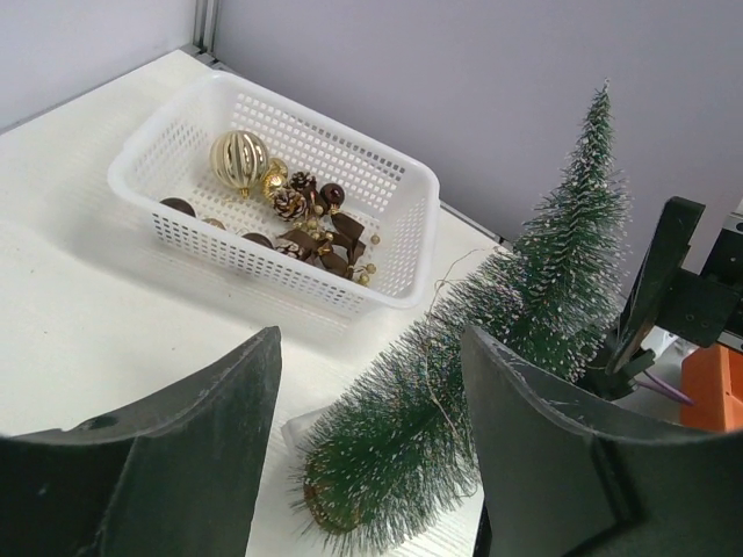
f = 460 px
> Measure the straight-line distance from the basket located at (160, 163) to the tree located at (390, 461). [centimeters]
They're about 42.4 cm apart.
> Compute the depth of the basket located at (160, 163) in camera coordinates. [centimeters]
It's 52.1 cm away.
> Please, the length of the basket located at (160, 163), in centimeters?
I'd say 35.3 cm.
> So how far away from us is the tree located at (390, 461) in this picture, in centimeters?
30.5 cm or so.
